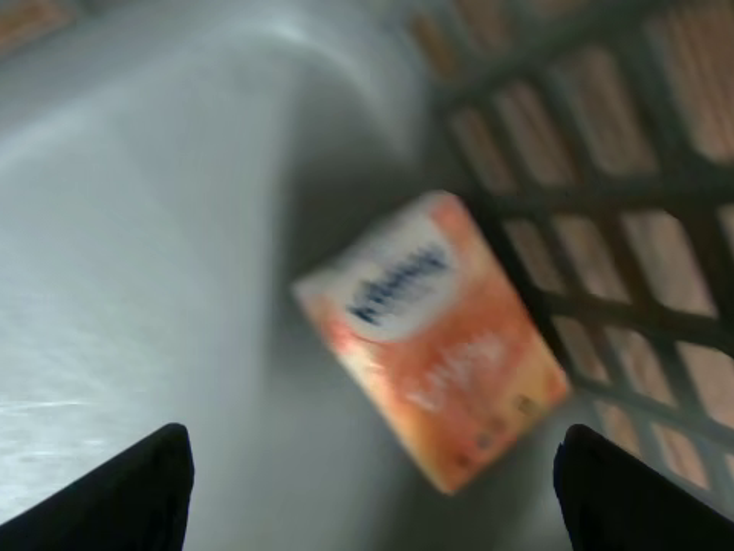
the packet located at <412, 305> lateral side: right
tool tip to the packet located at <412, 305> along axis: 0.053m
